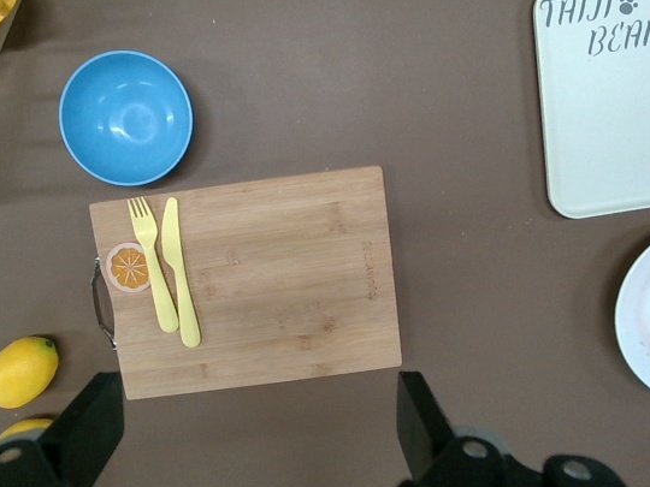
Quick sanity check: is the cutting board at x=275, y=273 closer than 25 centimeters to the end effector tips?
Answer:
no
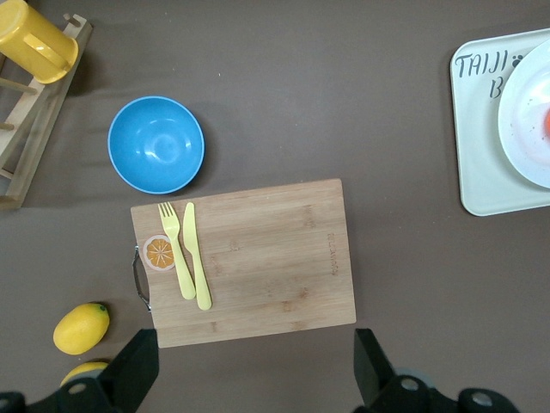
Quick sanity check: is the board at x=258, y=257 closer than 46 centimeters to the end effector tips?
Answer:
yes
